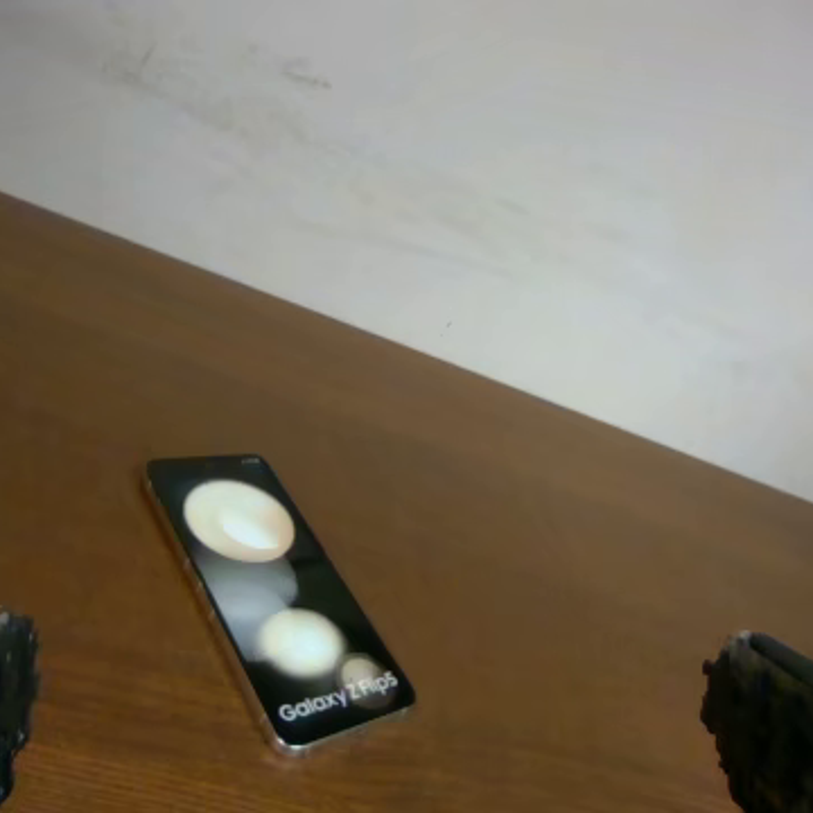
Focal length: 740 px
**Question:** How far does the phone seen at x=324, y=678 lie from the point of view of this shot?
**Answer:** Estimated at 30.6 cm.

**Question:** The phone, left or right of the fingertips, and how much?
**Answer:** Roughly 2.6 cm left.

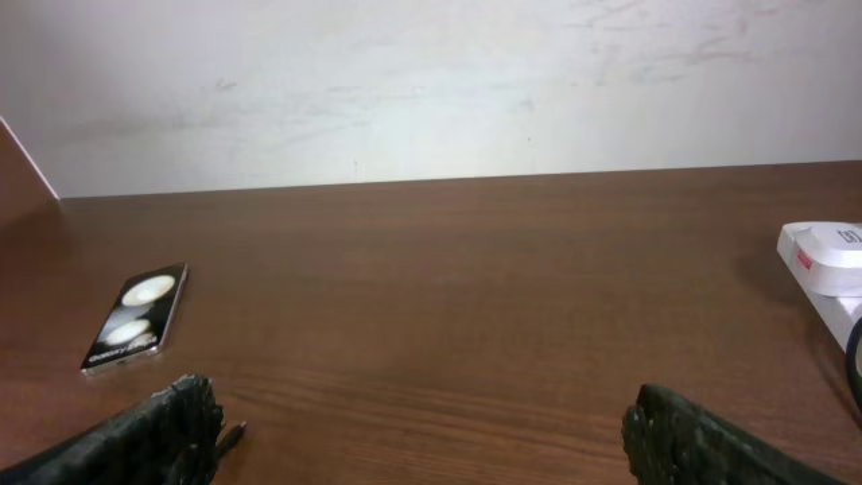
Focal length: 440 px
**Question:** How far does the phone lie from the point of view of this shot?
**Answer:** Estimated at 41.8 cm.

**Question:** The phone, left or right of the fingertips, and how much?
**Answer:** Roughly 28.9 cm left.

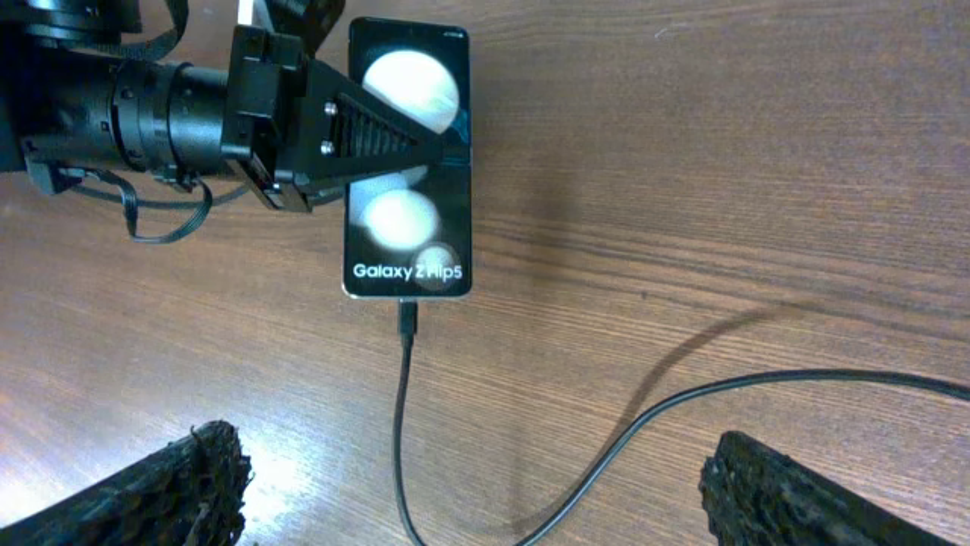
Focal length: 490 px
**Question:** How far does the phone lie from the point of view of this shot?
**Answer:** Estimated at 27.4 cm.

**Question:** The phone, left or right of the fingertips, and how much?
**Answer:** Roughly 4.1 cm left.

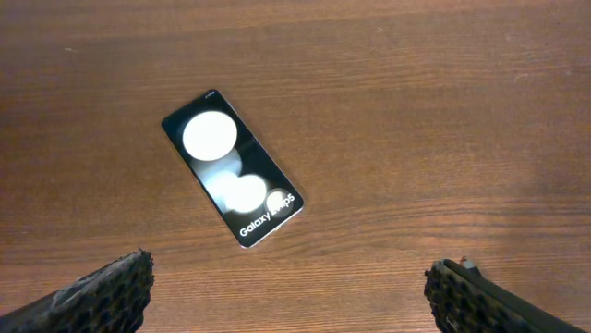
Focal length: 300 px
**Question:** How far does the phone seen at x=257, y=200 lie from the point of view of this shot?
**Answer:** Estimated at 28.5 cm.

**Question:** The phone, left or right of the fingertips, and how much?
**Answer:** Roughly 3.6 cm left.

